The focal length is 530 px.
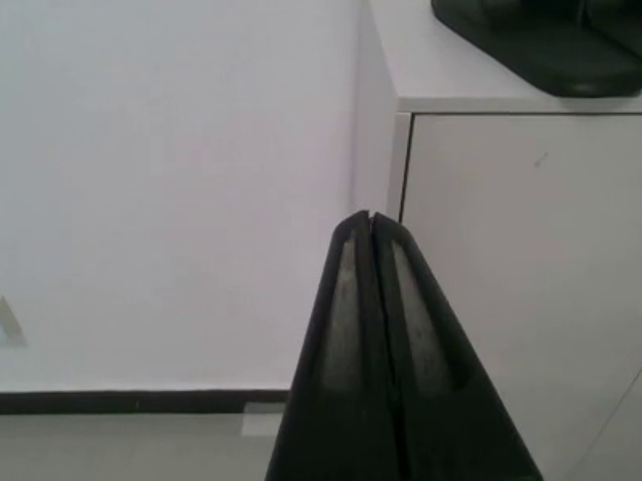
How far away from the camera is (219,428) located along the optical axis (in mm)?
1055

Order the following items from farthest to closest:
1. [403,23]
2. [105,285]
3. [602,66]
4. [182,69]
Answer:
1. [105,285]
2. [182,69]
3. [403,23]
4. [602,66]

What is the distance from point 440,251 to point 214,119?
0.393 m

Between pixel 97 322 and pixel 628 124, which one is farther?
pixel 97 322

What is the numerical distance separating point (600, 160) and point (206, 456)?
0.914m

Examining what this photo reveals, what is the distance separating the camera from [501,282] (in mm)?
446

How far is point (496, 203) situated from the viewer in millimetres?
390

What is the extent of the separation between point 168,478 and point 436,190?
0.873 m

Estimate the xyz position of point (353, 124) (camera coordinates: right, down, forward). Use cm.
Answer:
(4.1, -15.1, 68.7)

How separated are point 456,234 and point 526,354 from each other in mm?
191

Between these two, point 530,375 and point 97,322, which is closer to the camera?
point 530,375

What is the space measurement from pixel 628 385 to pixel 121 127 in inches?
27.04

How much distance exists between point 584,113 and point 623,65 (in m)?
0.041

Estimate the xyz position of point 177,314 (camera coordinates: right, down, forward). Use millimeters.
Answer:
(-250, 129, 907)

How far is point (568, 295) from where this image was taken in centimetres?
46.3

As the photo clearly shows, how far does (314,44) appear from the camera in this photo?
2.069 feet

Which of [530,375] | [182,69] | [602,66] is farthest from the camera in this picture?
[182,69]

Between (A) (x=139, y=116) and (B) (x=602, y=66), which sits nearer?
(B) (x=602, y=66)

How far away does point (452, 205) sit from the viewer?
388 millimetres

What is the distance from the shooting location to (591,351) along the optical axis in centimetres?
52.0

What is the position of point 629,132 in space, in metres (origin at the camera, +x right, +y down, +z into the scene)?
(0.214, -0.075, 0.359)

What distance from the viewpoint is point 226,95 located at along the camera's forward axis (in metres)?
0.667

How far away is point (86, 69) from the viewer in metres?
0.642
